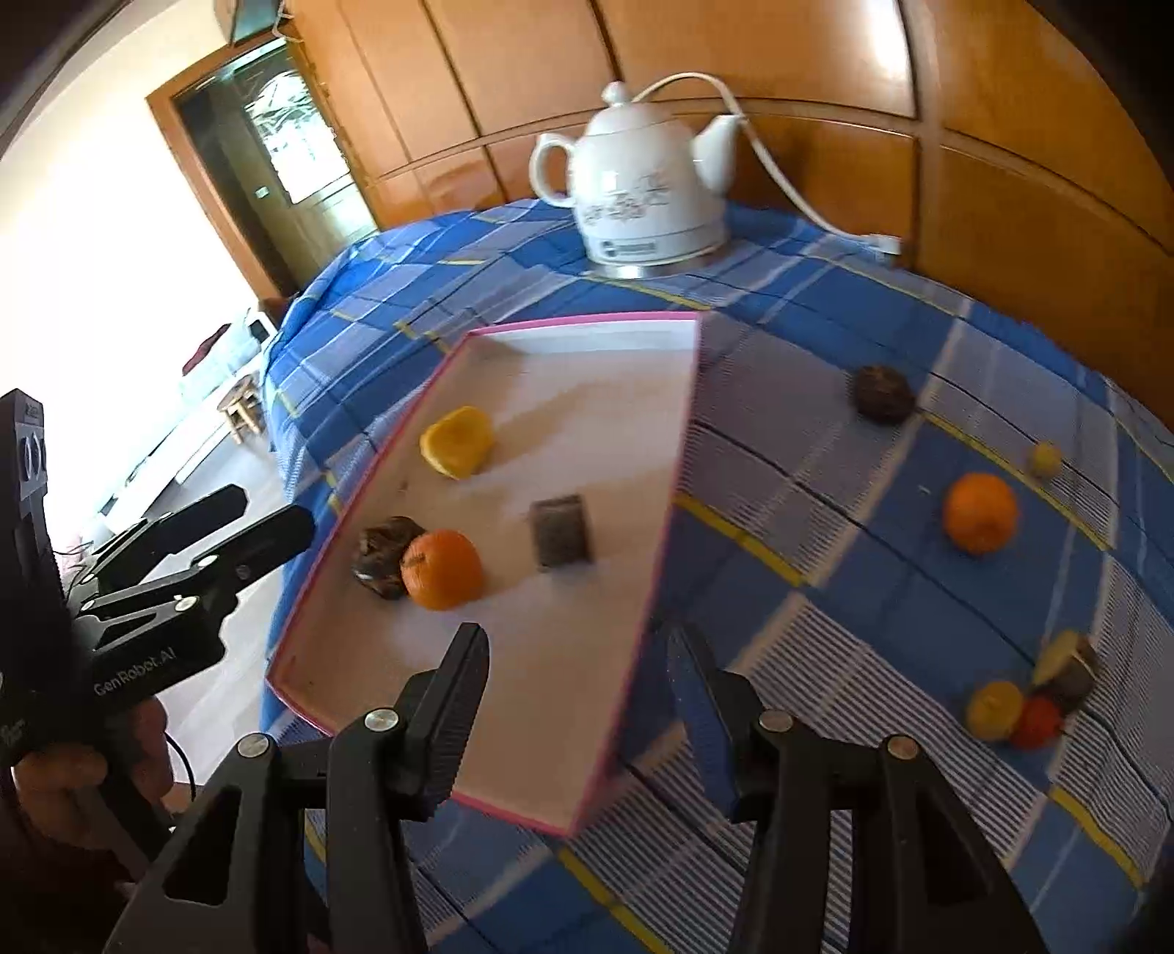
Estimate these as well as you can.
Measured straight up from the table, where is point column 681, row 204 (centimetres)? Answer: 6.6 centimeters
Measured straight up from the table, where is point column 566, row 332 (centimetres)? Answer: 1.8 centimeters
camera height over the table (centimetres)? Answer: 18.6 centimeters
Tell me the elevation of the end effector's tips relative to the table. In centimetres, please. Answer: 6.4 centimeters
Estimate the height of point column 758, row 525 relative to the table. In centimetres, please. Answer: 0.0 centimeters
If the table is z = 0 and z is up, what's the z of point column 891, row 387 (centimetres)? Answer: 1.9 centimeters
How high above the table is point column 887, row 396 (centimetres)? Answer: 1.7 centimeters
